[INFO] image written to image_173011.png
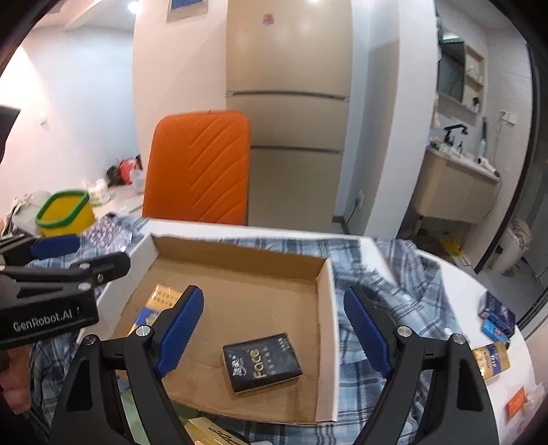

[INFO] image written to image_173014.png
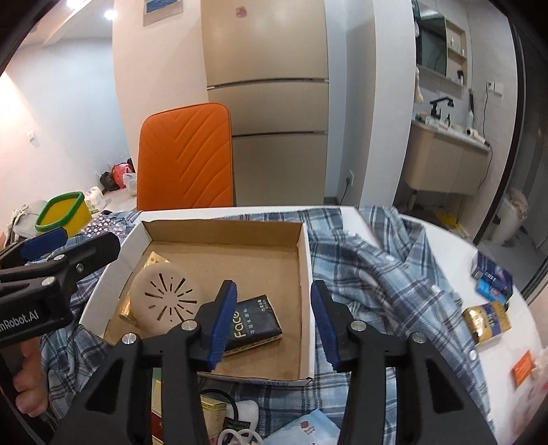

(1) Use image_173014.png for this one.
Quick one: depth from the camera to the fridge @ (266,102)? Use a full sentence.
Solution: The distance from the camera to the fridge @ (266,102) is 29.9 in.
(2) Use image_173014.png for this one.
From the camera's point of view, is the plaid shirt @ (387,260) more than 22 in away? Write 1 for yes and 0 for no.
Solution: 0
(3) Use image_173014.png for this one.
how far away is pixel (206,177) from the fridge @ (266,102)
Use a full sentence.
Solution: Measured in 3D, the distance from the fridge @ (266,102) to pixel (206,177) is 19.3 in.
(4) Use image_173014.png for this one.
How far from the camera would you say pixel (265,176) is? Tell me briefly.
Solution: The distance from the camera to pixel (265,176) is 38.8 in.
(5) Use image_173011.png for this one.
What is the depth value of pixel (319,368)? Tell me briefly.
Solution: Looking through the camera, pixel (319,368) is about 6.7 in away.
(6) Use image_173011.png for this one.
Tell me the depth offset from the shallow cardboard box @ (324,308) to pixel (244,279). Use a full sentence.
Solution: Relative to the camera, pixel (244,279) is deeper than the shallow cardboard box @ (324,308) by 1.9 in.
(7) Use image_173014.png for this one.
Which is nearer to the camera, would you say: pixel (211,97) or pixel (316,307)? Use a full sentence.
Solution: Of pixel (316,307) and pixel (211,97), the one nearer the lens is pixel (316,307).
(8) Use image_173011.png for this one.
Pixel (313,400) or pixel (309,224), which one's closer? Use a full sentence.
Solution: Between pixel (309,224) and pixel (313,400), the one closer to the camera is pixel (313,400).
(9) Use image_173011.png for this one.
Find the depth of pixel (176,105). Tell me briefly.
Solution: Pixel (176,105) sits 45.9 in from the camera.
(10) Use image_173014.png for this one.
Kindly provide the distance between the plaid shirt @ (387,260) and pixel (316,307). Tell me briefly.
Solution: Straight-line distance, the plaid shirt @ (387,260) to pixel (316,307): 6.7 in.
